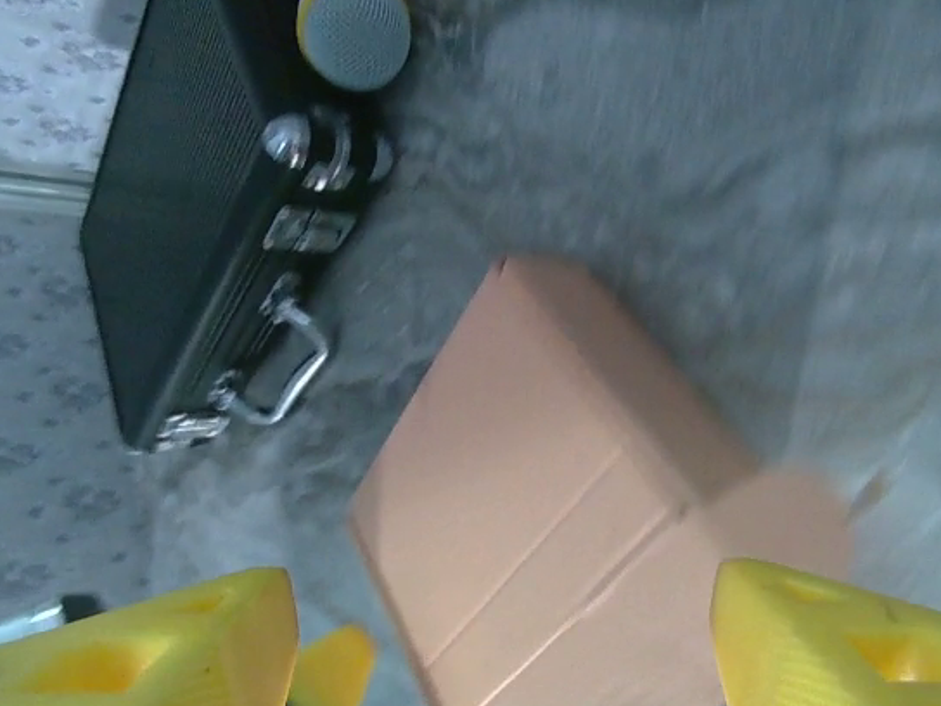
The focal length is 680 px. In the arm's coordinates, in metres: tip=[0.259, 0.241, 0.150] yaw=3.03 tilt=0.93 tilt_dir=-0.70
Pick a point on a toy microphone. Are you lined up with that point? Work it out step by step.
Toy microphone: at (353, 19)
Where the gripper would land if lowered vertically: (870, 472)
Error right in the image ≈ -0.186 m
Error up in the image ≈ 0.179 m
Image right, in the arm's axes = (cos(yaw), sin(yaw)) = (cos(3.03), sin(3.03)) = (-0.994, 0.111)
Image up, in the arm's axes = (-sin(yaw), cos(yaw)) = (-0.111, -0.994)
Move = error right * image right + error up * image up = -0.186 * (-0.994, 0.111) + 0.179 * (-0.111, -0.994) = (0.165, -0.199) m
Target = tip + move = (0.259, 0.241) + (0.165, -0.199) = (0.424, 0.042) m
Distance to move = sqrt(0.165^2 + (-0.199)^2) = 0.259 m
Lined up (within 0.02 m)? 0.259 >= 0.02, so no
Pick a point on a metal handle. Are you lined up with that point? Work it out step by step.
Metal handle: at (281, 307)
Where the gripper would land if lowered vertically: (870, 472)
Error right in the image ≈ -0.277 m
Error up in the image ≈ 0.060 m
Image right, in the arm's axes = (cos(yaw), sin(yaw)) = (cos(3.03), sin(3.03)) = (-0.994, 0.111)
Image up, in the arm's axes = (-sin(yaw), cos(yaw)) = (-0.111, -0.994)
Move = error right * image right + error up * image up = -0.277 * (-0.994, 0.111) + 0.060 * (-0.111, -0.994) = (0.269, -0.090) m
Target = tip + move = (0.259, 0.241) + (0.269, -0.090) = (0.528, 0.151) m
Distance to move = sqrt(0.269^2 + (-0.090)^2) = 0.284 m
Lined up (within 0.02 m)? 0.284 >= 0.02, so no
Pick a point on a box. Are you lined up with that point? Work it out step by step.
Box: at (554, 500)
Where the gripper would land if lowered vertically: (870, 472)
Error right in the image ≈ -0.074 m
Error up in the image ≈ -0.011 m
Image right, in the arm's axes = (cos(yaw), sin(yaw)) = (cos(3.03), sin(3.03)) = (-0.994, 0.111)
Image up, in the arm's axes = (-sin(yaw), cos(yaw)) = (-0.111, -0.994)
Move = error right * image right + error up * image up = -0.074 * (-0.994, 0.111) + (-0.011) * (-0.111, -0.994) = (0.075, 0.003) m
Target = tip + move = (0.259, 0.241) + (0.075, 0.003) = (0.334, 0.244) m
Distance to move = sqrt(0.075^2 + 0.003^2) = 0.075 m
Lined up (within 0.02 m)? 0.075 >= 0.02, so no
